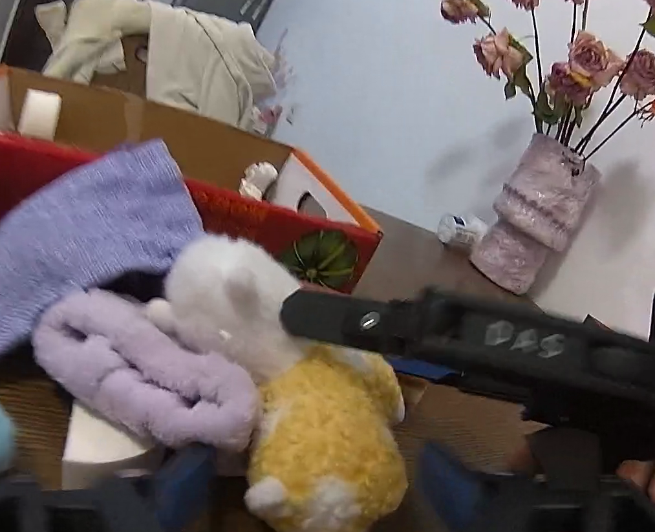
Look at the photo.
Need depth of the lavender knit cloth seen at column 88, row 230 from the camera. Reply in plain English.
Answer:
I'd estimate 19.6 cm.
Estimate the camera's range to the spot at pixel column 604, row 381. Reply in plain English.
Answer:
Its depth is about 12.0 cm.
Would you say the folded lilac towel seen at column 153, row 379 sits under 10 cm away from the camera? Yes or no?
Answer:
no
Pick the farther one: the spot at pixel column 617, row 359 or the spot at pixel column 303, row 21. Reply in plain English.
Answer:
the spot at pixel column 303, row 21
